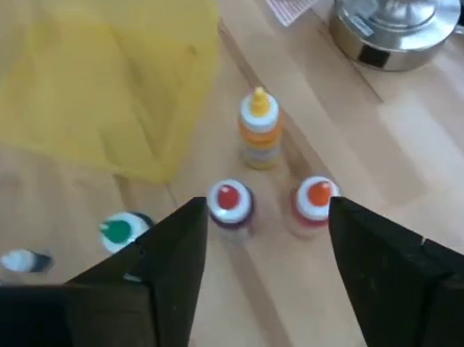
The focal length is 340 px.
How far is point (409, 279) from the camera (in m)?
0.069
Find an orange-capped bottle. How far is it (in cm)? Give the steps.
Location: (260, 122)
Edge pixels: (239, 128), (281, 128)
Apparent size = 281 - 239 = 42 px
True size ≈ 3.2 cm
Distance from the camera = focal length * true size / apparent size = 340 * 3.2 / 42 = 25.9 cm
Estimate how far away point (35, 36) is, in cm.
39.8
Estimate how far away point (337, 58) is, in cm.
36.6
